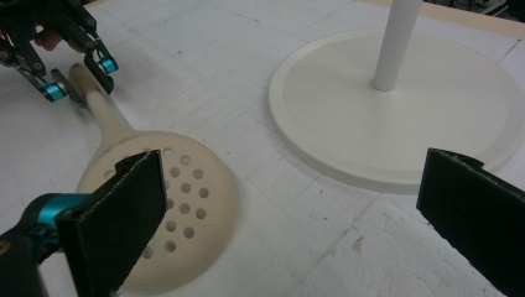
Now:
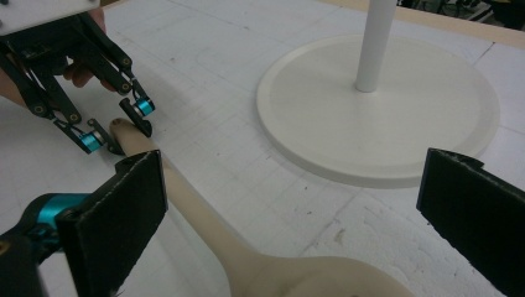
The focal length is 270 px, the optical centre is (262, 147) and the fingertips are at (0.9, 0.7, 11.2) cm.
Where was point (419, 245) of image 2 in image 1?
[443, 257]
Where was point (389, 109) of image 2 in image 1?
[408, 109]
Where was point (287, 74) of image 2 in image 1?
[301, 70]
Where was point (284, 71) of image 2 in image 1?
[297, 66]
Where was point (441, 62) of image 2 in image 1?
[463, 60]
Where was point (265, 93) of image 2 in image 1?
[277, 89]
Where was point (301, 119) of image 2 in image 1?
[315, 118]
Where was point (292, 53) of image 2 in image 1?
[306, 48]
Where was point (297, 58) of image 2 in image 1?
[312, 53]
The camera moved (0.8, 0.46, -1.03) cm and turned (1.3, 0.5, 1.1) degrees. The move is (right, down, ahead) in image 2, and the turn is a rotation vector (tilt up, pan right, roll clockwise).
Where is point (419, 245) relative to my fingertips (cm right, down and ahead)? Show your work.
In image 1: (443, 257)
Lens distortion: small
With the camera's turn undone = (443, 257) rotated by (-1.3, -0.5, -1.1) degrees = (443, 260)
Disparity in x = 443 - 419 = 24 px
Pixels from centre = 443 - 262 = 181 px
Depth = (focal length * move right - pixels from centre * move ahead) / disparity = (270 * 0.8 - 181 * (-1.03)) / 24 = (216 - (-186.43)) / 24 = 402.43 / 24 = 16.8 cm
Right of the camera = (x - centre x) * depth / focal length = (419 - 262) * 16.8 / 270 = 9.8 cm
Down from the camera = (y - centre y) * depth / focal length = (245 - 147) * 16.8 / 270 = 6.1 cm
Offset = (right, down, depth) - fingertips = (9.8, 6.1, 16.8) - (0.9, 0.7, 11.2) = (8.9, 5.4, 5.6) cm
Would closing now pinch that exact spot? no
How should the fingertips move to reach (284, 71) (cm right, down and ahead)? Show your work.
In image 1: (297, 66)
Lens distortion: small
With the camera's turn undone = (297, 66) rotated by (-1.3, -0.5, -1.1) degrees = (293, 72)
Disparity in x = 293 - 284 = 9 px, too small to triangulate
Depth ~ 28.7 cm
Right of the camera = (x - centre x) * depth / focal length = (284 - 262) * 28.7 / 270 = 2.3 cm
Down from the camera = (y - centre y) * depth / focal length = (71 - 147) * 28.7 / 270 = -8.1 cm
Offset = (right, down, depth) - fingertips = (2.3, -8.1, 28.7) - (0.9, 0.7, 11.2) = (1.4, -8.8, 17.5) cm
Would closing now pinch that exact spot? no
